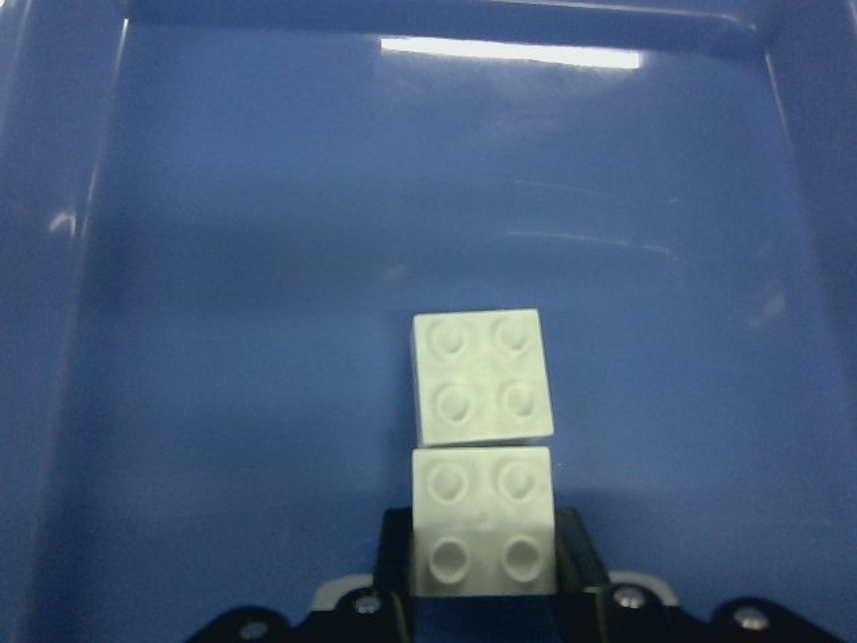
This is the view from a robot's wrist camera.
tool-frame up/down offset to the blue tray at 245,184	3.7 inches up
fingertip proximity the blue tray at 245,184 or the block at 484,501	block
